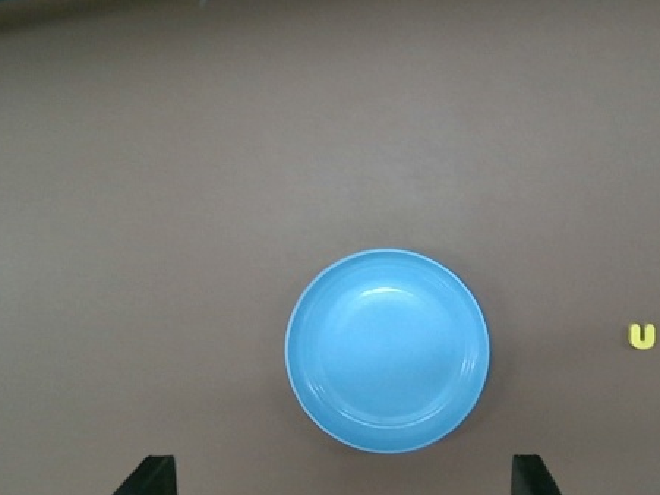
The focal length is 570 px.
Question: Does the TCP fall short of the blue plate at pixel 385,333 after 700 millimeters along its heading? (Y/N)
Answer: N

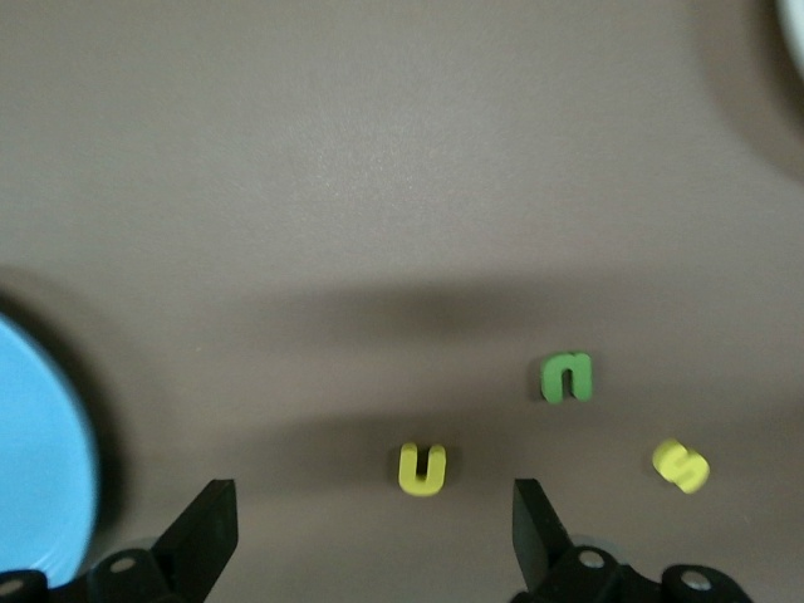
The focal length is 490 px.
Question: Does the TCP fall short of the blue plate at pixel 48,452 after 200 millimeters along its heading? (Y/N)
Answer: N

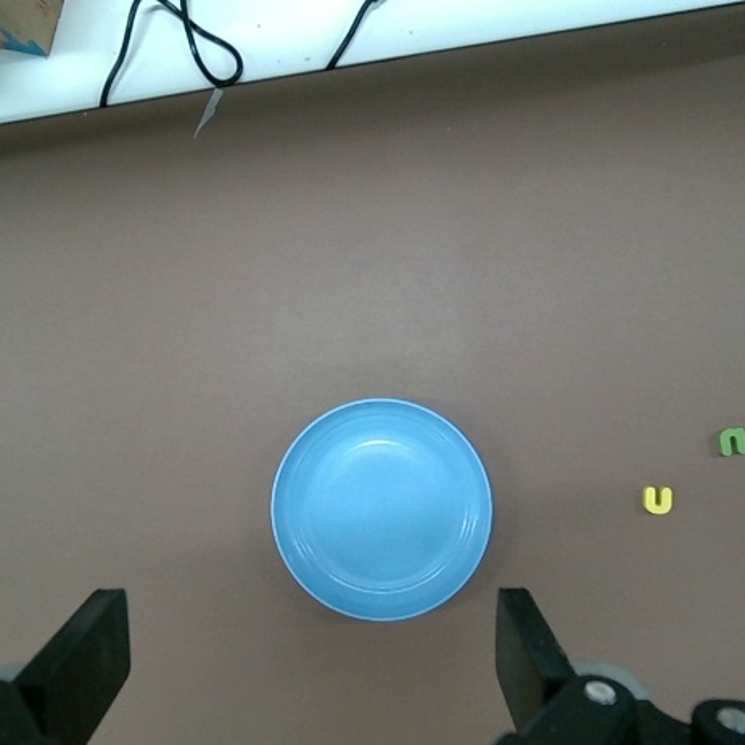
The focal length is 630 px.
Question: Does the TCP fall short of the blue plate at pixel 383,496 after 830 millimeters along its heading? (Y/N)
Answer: N

